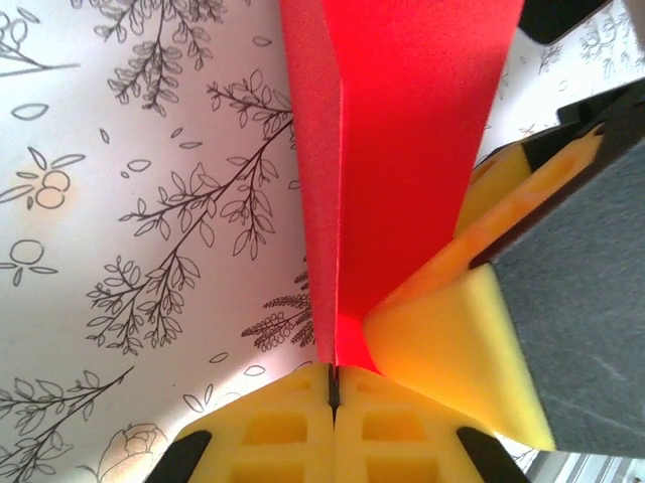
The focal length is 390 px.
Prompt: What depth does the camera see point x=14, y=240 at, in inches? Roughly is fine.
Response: 3

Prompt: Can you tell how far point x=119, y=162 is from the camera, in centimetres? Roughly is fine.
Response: 9

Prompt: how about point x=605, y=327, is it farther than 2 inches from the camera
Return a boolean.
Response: true

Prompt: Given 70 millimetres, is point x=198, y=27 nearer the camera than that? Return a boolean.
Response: false

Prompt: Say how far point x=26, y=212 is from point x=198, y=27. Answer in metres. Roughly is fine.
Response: 0.06

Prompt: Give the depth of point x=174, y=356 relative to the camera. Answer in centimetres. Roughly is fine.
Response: 10

